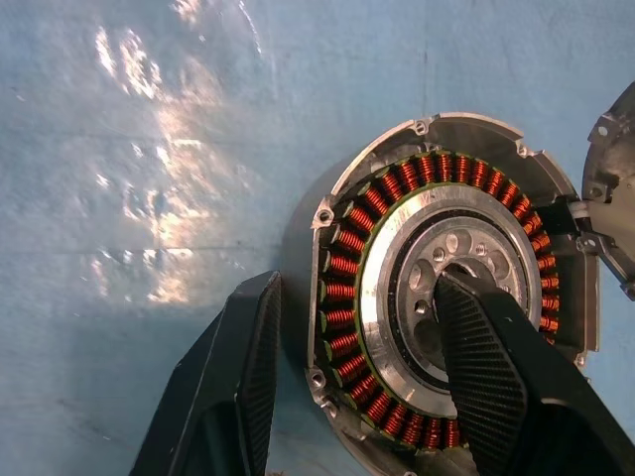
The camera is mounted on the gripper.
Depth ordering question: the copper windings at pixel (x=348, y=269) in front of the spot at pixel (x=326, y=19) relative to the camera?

Yes.

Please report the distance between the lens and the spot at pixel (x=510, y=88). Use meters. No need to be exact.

Around 0.18 m.

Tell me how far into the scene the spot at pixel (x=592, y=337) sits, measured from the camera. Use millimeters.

Around 117 mm.

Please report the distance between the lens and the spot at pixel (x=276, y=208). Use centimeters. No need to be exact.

Around 12 cm.

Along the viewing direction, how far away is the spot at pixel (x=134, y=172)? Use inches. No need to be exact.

Around 4 in.

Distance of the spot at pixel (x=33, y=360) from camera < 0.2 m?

Yes.

